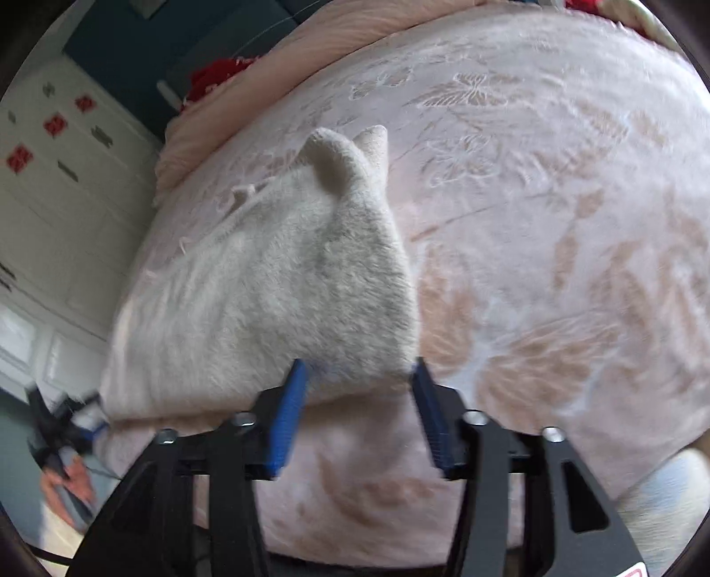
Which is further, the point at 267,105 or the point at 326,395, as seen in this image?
the point at 267,105

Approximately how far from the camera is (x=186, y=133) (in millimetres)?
745

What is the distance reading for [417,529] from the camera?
0.081 m

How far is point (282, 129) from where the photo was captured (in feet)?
1.384

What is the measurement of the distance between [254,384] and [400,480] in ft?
0.290

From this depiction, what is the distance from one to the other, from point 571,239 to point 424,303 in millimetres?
82

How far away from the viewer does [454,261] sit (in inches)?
5.12

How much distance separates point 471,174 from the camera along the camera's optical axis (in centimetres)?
15.1

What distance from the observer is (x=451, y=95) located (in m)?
0.215

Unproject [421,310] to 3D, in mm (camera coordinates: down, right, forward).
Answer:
(5, 31, 127)

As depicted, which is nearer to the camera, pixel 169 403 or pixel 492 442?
pixel 492 442

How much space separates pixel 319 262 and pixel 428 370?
0.079 metres

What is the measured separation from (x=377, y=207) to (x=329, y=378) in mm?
88

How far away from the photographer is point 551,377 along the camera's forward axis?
83 millimetres

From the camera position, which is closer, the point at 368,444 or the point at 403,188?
the point at 368,444

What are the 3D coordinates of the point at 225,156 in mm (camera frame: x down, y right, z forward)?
(-373, -339, 588)

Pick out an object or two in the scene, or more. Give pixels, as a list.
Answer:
- garment (275, 292)

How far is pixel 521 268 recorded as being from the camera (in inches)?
4.29
